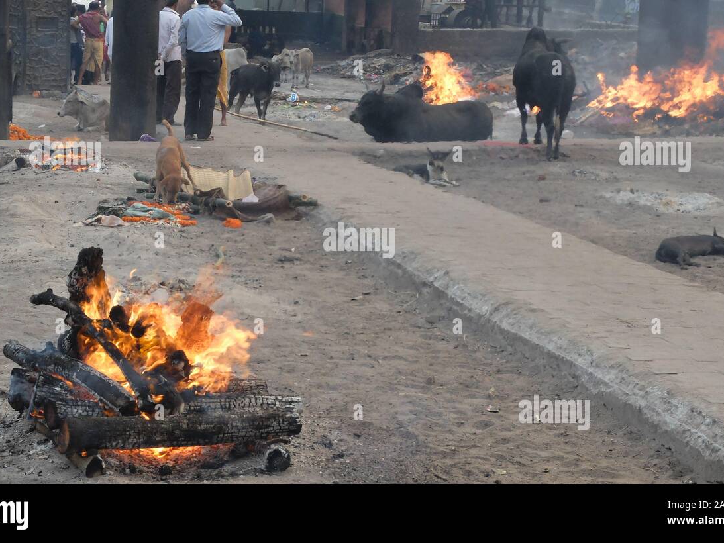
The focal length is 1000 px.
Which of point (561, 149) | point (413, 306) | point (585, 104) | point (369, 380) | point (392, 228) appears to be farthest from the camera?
point (585, 104)

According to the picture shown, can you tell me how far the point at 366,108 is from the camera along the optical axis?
15.7 m

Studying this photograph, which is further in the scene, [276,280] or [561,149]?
[561,149]

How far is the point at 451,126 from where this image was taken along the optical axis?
16395mm

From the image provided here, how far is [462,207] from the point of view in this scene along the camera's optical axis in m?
10.5

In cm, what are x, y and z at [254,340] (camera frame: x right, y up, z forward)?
(-70, -45, 652)

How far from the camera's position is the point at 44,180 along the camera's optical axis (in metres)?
10.7

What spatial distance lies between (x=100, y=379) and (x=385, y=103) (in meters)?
11.9

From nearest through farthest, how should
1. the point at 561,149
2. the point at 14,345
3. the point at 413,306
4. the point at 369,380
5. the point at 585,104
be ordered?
the point at 14,345 → the point at 369,380 → the point at 413,306 → the point at 561,149 → the point at 585,104

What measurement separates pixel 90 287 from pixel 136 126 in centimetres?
976

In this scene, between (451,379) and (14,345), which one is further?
(451,379)

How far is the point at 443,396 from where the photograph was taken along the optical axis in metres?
5.74

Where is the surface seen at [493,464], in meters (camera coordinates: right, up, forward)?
(0.63, -0.92, 4.78)

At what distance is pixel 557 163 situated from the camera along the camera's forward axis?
14352 mm

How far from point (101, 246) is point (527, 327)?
12.5 ft

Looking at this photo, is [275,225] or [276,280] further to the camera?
[275,225]

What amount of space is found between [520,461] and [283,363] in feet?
5.91

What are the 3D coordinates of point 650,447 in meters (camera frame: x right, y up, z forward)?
(1.46, -0.89, 5.04)

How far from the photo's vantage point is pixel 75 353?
4.58 m

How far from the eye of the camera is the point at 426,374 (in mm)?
6138

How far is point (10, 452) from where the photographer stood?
427 centimetres

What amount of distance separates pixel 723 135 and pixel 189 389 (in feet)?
58.7

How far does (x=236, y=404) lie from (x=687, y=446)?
2165 millimetres
